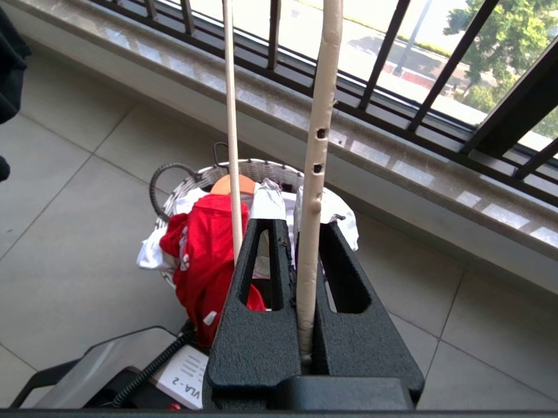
Estimate the true distance between the tiled floor at (58, 244) and the point at (252, 29). In inches, please.
~32.5 inches
which is nearer, the point at (252, 29) or the point at (385, 26)
the point at (385, 26)
If I'm looking through this camera, how far away is the tiled floor at (58, 244) (inches)?
~43.0 inches
Distance, the point at (75, 250) to the point at (422, 262) (inches)?
~40.0 inches
Give me the depth of the point at (174, 328). In inches, please.
~39.7 inches
Is the point at (422, 262) more distant from the camera than 20 inches?
yes
Where along the depth axis is the point at (536, 298), counting from the camera (inches)?
~42.2 inches
